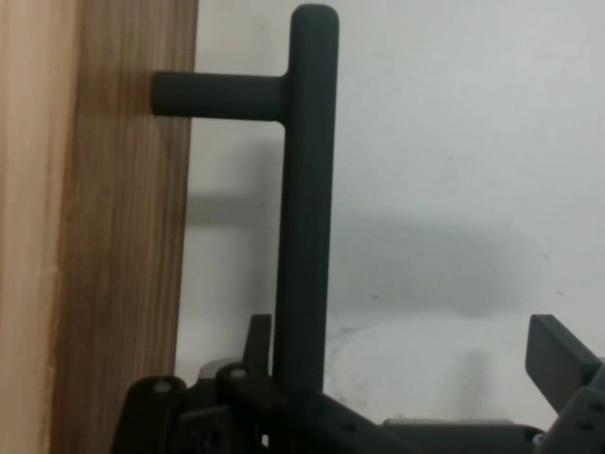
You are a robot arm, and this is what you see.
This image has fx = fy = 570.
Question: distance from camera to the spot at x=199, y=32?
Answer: Looks like 0.251 meters.

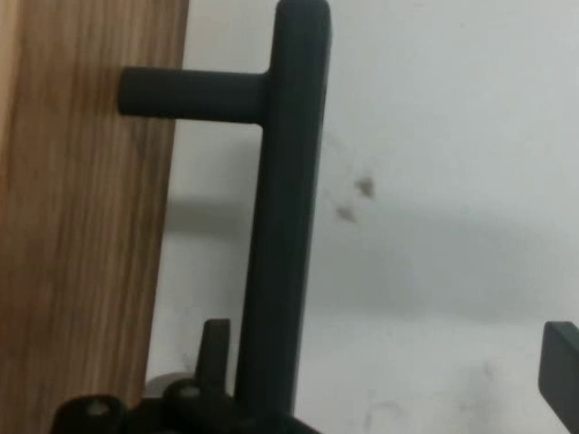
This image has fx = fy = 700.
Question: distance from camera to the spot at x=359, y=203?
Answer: Looks like 0.248 meters.

